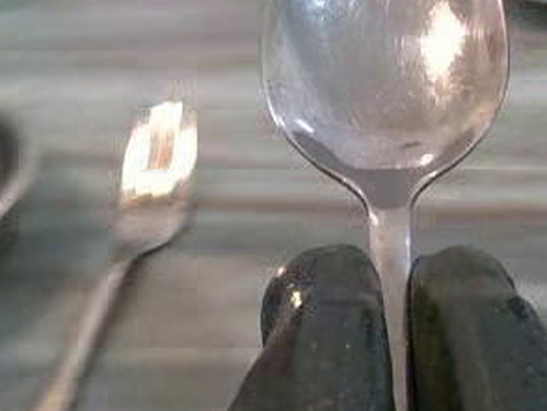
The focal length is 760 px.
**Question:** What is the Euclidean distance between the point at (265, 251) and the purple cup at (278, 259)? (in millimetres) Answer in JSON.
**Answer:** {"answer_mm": null}

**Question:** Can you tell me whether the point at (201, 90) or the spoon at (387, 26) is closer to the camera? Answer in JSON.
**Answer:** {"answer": "spoon at (387, 26)"}

